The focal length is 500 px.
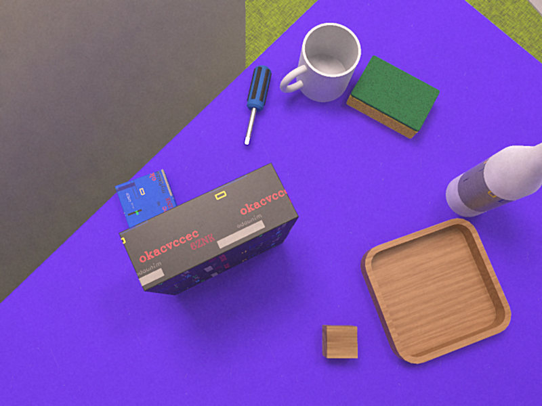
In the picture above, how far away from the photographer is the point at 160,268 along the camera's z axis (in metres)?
0.461

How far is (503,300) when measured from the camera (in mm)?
650

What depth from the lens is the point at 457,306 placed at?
2.197 ft

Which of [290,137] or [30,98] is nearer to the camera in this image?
[290,137]

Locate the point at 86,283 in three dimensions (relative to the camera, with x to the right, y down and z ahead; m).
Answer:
(-0.243, 0.107, 0.655)

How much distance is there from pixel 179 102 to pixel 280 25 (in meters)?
0.535

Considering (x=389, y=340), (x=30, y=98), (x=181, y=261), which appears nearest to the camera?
(x=181, y=261)

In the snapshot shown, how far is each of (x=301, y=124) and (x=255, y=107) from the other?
7.2 cm

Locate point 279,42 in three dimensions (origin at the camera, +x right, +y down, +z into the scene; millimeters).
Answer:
(13, -239, 738)

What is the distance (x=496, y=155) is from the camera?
1.889 ft

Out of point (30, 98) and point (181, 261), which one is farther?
point (30, 98)

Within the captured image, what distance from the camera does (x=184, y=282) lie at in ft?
1.821

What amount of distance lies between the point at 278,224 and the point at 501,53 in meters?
0.506

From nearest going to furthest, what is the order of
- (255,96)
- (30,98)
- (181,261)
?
(181,261) < (255,96) < (30,98)

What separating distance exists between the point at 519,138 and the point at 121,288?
1.978 ft

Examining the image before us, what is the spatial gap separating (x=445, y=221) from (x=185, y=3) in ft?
2.528

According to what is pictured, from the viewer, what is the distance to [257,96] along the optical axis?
69.3 cm

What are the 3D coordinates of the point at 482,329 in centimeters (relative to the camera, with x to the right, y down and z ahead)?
(27.9, 16.8, 65.5)

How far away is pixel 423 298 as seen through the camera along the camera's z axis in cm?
67.0

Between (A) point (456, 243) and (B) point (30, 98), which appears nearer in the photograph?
(A) point (456, 243)

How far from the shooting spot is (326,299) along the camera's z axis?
2.185ft

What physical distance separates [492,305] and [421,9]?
451 mm

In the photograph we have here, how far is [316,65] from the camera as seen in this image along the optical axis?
0.730m
